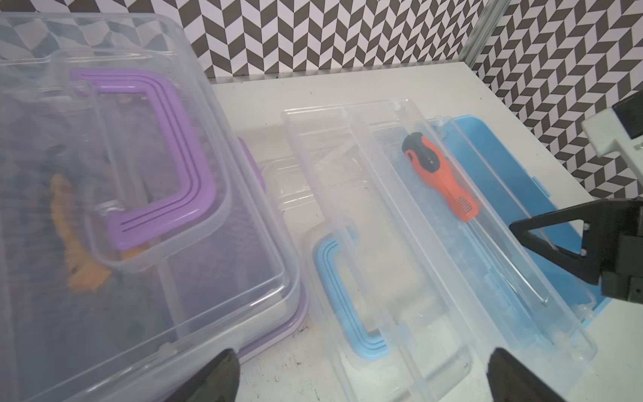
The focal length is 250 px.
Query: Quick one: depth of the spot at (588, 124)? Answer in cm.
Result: 19.5 centimetres.
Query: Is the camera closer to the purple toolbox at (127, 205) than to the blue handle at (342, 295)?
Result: Yes.
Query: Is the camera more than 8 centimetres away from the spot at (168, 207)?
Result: Yes.
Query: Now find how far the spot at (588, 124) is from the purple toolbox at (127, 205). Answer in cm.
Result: 33.8 centimetres.
